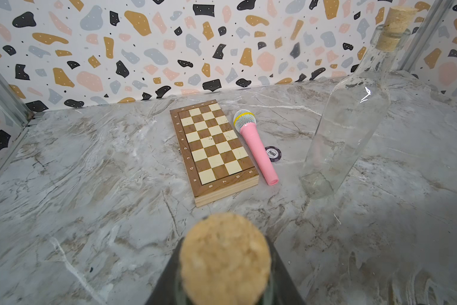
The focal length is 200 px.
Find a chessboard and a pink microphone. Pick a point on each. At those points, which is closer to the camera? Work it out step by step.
Chessboard: pixel (220, 168), depth ~ 36.7 cm
Pink microphone: pixel (244, 119), depth ~ 43.8 cm
Comparison: 36.7 < 43.8
Answer: chessboard
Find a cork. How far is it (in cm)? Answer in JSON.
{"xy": [401, 15], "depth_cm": 18.4}
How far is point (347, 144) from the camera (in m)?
0.27
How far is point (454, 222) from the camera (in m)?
0.33
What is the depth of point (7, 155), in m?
0.45
